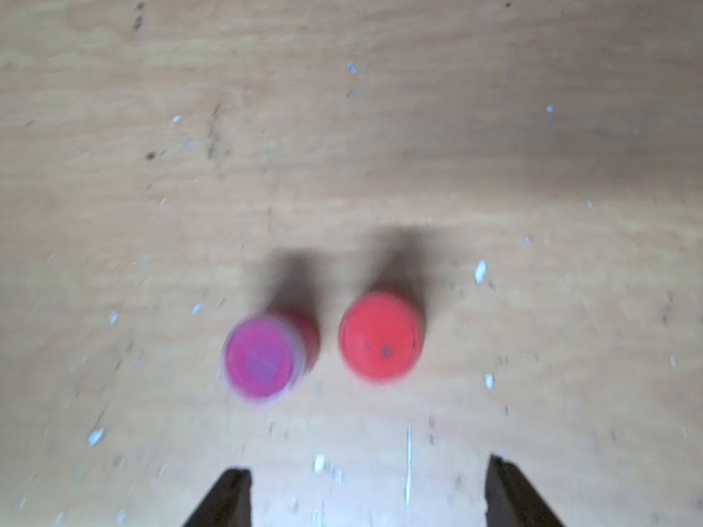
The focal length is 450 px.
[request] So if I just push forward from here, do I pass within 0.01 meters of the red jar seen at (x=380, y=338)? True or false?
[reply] false
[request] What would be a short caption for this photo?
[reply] Two small round objects, one with a purple top and one with a red top, stand side by side on a worn wooden surface.
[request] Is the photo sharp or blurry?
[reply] Somewhat blurry
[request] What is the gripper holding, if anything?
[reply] Nothing
